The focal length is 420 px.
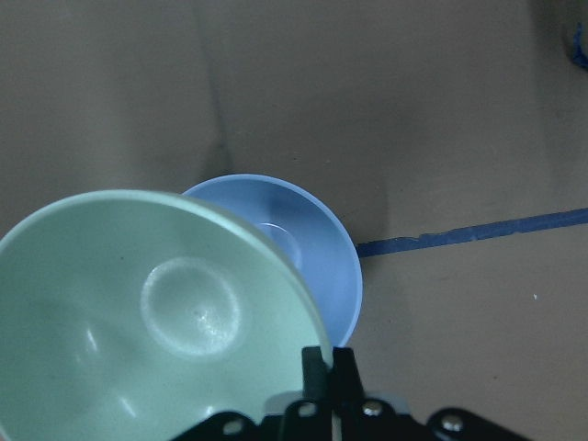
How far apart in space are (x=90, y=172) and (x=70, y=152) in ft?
0.067

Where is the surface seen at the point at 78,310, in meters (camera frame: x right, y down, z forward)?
(-0.098, 0.041, 0.187)

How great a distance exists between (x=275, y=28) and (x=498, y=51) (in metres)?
0.143

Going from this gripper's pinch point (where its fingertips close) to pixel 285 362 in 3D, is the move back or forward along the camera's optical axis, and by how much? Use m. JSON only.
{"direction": "forward", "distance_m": 0.026}

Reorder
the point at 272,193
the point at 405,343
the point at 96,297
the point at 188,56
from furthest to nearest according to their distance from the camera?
the point at 405,343 > the point at 188,56 > the point at 272,193 > the point at 96,297

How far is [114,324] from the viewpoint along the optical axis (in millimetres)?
198

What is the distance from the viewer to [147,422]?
19.4cm

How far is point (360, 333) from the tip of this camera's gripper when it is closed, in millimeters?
160

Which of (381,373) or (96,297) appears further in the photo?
(381,373)

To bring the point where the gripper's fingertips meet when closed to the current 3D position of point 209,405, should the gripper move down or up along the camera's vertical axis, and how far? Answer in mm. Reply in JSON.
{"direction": "down", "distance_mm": 29}

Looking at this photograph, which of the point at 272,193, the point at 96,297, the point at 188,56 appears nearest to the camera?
the point at 96,297

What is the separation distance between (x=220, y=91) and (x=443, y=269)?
0.650 ft

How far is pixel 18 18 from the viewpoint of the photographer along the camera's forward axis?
0.978ft

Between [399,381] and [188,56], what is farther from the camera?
[399,381]

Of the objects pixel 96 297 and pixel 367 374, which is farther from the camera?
pixel 367 374

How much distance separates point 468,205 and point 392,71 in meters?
0.103

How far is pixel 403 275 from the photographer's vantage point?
0.302 meters

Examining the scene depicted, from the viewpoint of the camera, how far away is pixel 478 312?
0.301 metres

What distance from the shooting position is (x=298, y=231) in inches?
11.47

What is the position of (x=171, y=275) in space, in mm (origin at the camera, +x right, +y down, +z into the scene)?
(-60, 27, 200)

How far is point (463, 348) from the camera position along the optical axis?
1.007ft

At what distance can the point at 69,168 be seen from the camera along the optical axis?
1.037 ft

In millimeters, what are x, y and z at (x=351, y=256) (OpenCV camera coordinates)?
(32, 24, 264)

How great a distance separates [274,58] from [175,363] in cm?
19.8

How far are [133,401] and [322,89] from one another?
0.698 ft

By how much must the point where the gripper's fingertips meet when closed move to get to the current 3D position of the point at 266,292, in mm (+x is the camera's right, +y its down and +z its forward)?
(-25, -27, 26)

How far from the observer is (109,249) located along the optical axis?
0.590 feet
